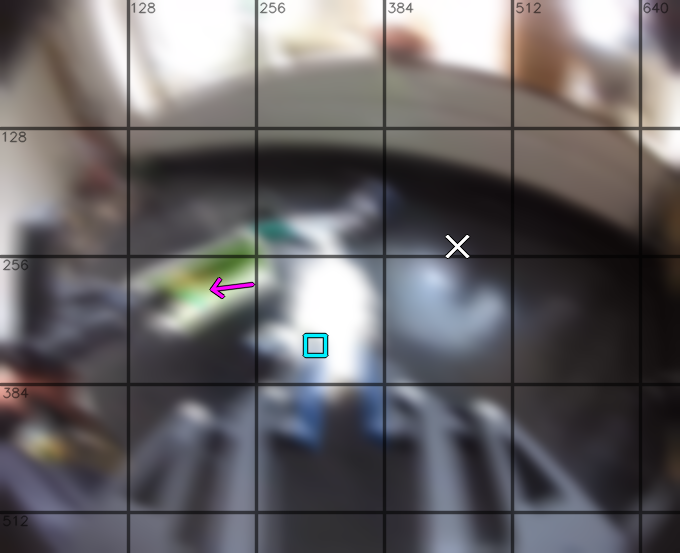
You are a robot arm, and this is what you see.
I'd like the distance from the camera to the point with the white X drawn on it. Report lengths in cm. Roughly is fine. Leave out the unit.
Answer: 28
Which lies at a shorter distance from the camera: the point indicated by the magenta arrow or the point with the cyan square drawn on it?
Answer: point with the cyan square drawn on it
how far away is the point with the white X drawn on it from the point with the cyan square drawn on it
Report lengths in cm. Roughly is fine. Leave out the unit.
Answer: 23
